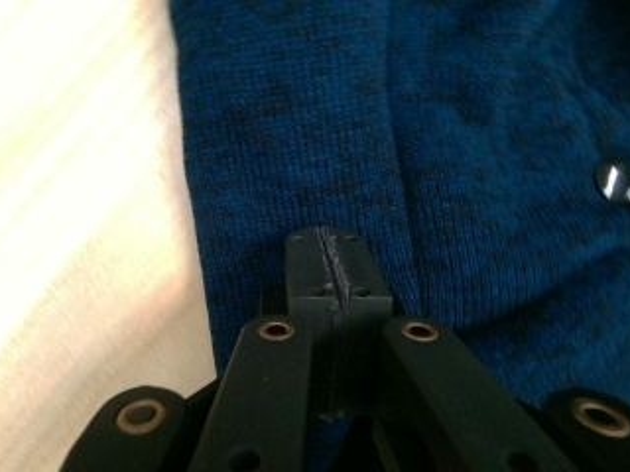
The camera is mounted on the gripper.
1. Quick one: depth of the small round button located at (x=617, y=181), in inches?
Approximately 5 in.
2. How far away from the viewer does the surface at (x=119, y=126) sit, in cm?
Somewhere near 11 cm.
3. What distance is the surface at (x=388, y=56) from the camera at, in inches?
5 in from the camera.
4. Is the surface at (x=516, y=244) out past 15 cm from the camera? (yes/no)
no
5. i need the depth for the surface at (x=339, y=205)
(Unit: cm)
10 cm from the camera.
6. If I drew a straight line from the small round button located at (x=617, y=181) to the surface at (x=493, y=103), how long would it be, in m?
My estimate is 0.04 m.
